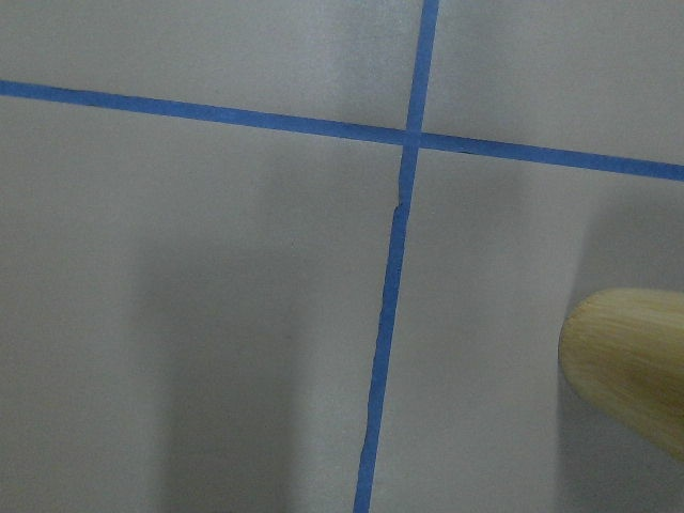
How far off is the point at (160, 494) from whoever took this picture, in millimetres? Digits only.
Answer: 325
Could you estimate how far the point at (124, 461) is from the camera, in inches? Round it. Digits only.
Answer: 13
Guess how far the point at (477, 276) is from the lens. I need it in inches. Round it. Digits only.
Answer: 13
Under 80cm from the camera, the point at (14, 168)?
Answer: Yes.
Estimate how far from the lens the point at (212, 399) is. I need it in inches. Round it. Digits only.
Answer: 13
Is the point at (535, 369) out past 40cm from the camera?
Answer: No.
